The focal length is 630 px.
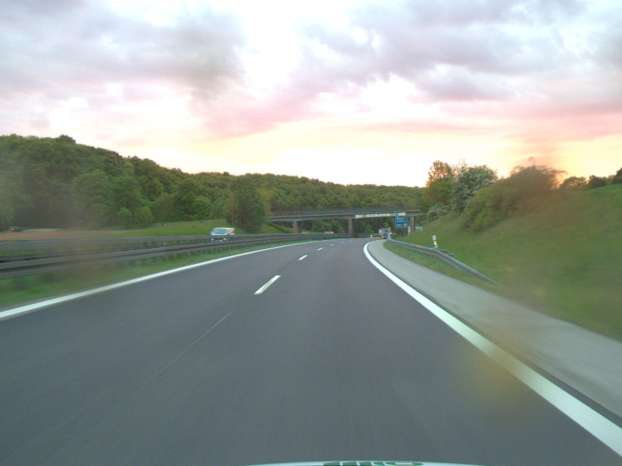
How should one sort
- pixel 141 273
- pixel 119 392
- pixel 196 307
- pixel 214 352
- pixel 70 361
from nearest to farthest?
pixel 119 392, pixel 70 361, pixel 214 352, pixel 196 307, pixel 141 273

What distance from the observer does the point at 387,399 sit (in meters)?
5.73

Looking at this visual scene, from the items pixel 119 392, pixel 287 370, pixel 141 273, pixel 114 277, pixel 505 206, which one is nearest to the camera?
pixel 119 392

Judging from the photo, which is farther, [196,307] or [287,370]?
[196,307]

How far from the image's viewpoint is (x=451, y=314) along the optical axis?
11656mm

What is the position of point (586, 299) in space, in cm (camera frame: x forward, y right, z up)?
(1127, 504, -117)

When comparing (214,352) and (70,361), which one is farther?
(214,352)

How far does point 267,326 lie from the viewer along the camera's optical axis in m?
10.0

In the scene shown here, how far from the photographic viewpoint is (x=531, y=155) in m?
40.1

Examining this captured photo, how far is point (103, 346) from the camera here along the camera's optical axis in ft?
27.2

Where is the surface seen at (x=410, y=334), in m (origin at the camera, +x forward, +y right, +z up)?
(9.42, 1.50, -1.47)

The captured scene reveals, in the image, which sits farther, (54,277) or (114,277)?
(114,277)

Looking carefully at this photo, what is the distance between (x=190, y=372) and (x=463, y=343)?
12.8ft

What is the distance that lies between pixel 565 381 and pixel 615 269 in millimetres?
10305

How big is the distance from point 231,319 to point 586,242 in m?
15.7

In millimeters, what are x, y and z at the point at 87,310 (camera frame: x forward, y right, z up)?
(12066, -4208, -1402)

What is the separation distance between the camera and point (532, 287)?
1464 centimetres

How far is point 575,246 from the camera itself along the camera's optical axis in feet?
71.3

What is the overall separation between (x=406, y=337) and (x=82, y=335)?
4.64m

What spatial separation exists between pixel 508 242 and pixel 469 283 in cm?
1319

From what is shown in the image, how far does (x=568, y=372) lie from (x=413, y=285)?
35.4ft

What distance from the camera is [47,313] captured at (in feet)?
37.0

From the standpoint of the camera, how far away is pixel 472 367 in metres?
7.07
